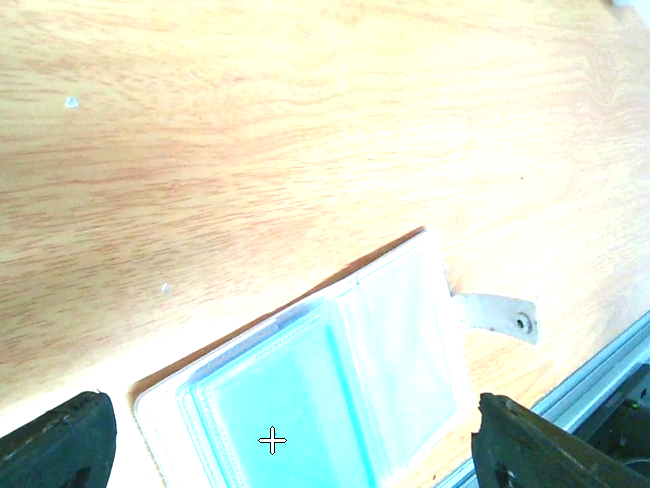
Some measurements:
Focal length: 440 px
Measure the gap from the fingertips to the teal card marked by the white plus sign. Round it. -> 0.07m
